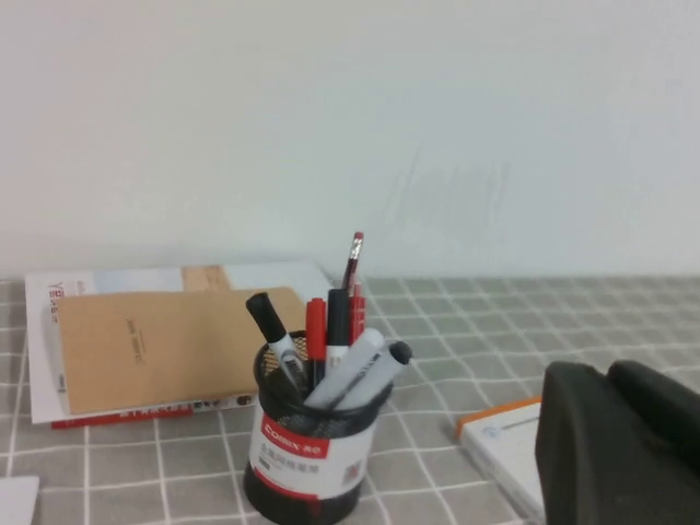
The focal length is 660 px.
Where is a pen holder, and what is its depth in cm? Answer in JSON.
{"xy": [310, 453], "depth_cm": 41.9}
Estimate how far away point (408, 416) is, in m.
0.572
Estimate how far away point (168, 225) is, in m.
0.671
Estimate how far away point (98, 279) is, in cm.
64.8
